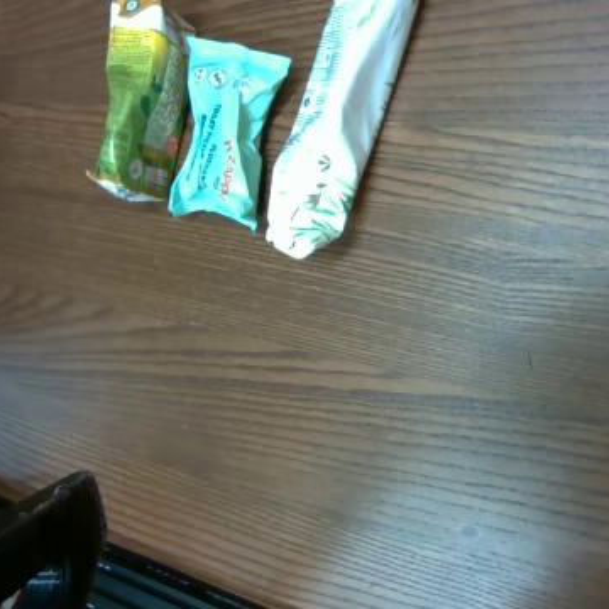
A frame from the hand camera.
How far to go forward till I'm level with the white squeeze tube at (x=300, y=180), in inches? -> 11.2 inches
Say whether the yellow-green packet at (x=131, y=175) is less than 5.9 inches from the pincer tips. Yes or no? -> No
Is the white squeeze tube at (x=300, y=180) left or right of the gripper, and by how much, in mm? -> Left: 44 millimetres
